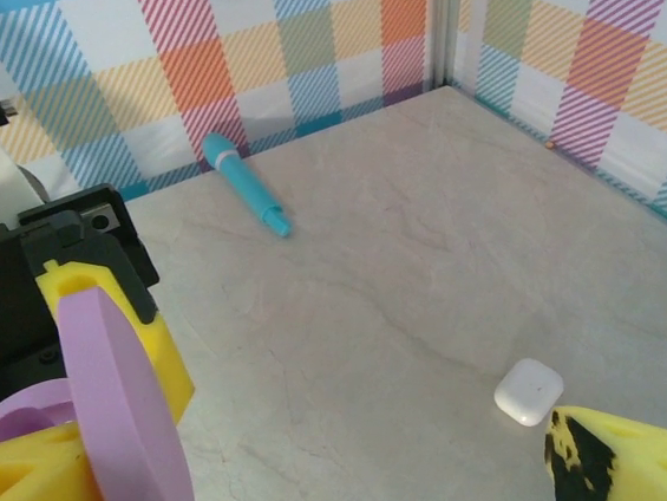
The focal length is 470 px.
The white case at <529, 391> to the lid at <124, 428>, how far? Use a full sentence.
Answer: From the white case at <529, 391> to the lid at <124, 428> it is 39.2 cm.
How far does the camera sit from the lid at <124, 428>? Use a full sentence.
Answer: Along the camera's viewing axis, the lid at <124, 428> is 7.5 cm out.
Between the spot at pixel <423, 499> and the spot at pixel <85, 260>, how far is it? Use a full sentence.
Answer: The distance of the spot at pixel <85, 260> from the spot at pixel <423, 499> is about 33.1 cm.
